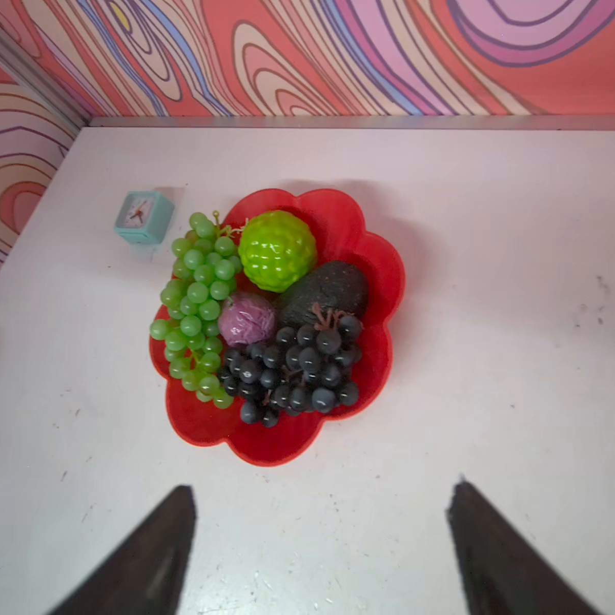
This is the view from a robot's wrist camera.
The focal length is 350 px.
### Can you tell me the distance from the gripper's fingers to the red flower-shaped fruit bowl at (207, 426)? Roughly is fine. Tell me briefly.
0.25 meters in a straight line.

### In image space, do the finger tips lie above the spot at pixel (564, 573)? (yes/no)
Yes.

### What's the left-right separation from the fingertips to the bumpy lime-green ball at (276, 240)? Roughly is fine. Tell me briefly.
Roughly 0.05 meters left for the bumpy lime-green ball at (276, 240).

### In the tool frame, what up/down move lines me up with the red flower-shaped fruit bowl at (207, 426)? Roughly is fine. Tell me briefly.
It's 0.14 meters down in the gripper's frame.

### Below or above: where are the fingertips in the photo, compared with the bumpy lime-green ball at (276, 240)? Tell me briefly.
In the photo, the fingertips are below the bumpy lime-green ball at (276, 240).

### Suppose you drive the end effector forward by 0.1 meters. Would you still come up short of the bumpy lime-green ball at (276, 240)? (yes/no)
Yes

